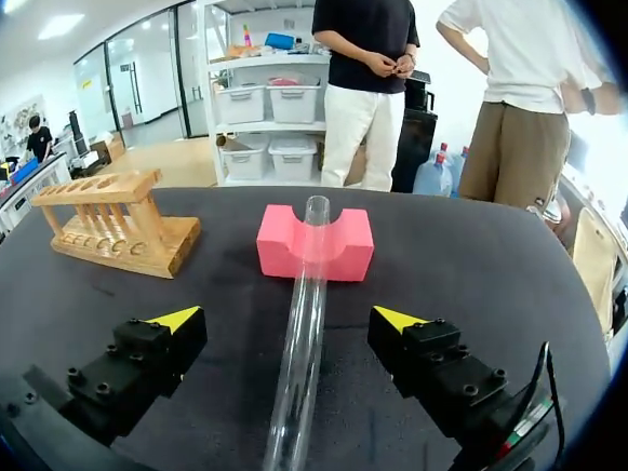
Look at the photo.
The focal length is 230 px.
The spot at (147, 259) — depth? That's 156 mm.
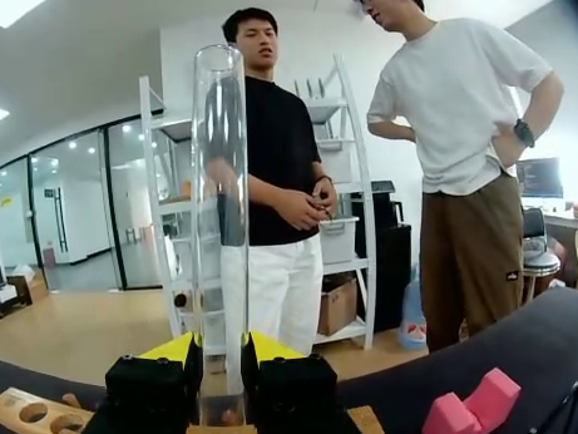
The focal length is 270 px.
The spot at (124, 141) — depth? That's 2853 mm.
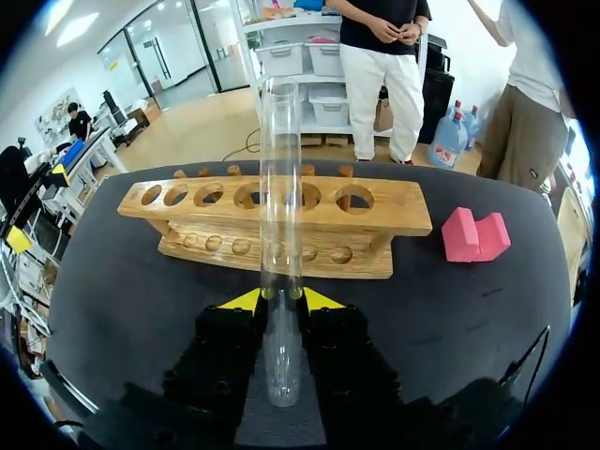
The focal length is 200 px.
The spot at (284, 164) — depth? That's 93 mm.
